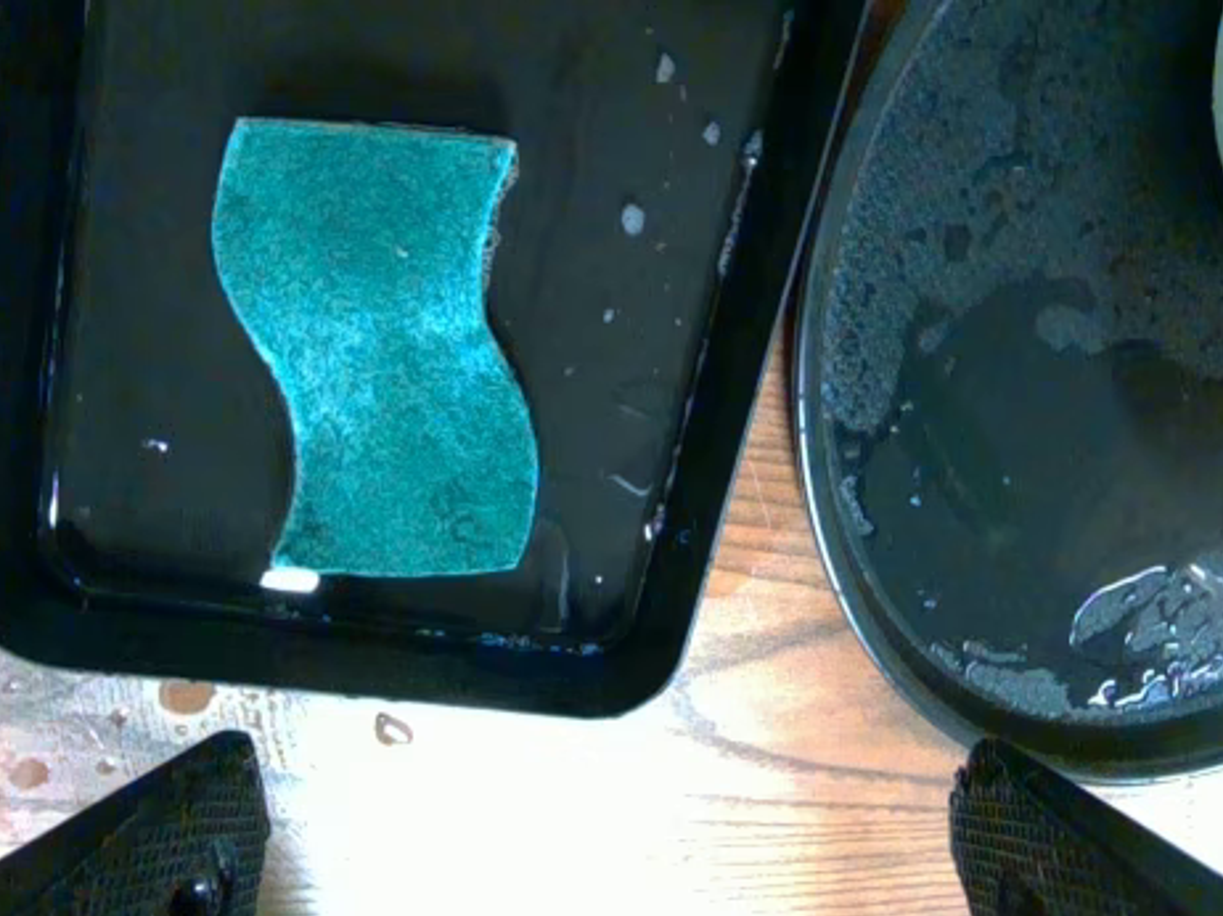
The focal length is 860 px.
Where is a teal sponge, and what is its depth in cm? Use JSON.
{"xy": [379, 358], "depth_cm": 24.1}
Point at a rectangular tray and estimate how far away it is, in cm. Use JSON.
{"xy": [22, 530], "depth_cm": 22.4}
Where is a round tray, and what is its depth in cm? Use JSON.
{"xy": [1028, 398], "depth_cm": 30.2}
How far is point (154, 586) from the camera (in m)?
0.245
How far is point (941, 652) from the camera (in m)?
0.322
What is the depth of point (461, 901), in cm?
30.8
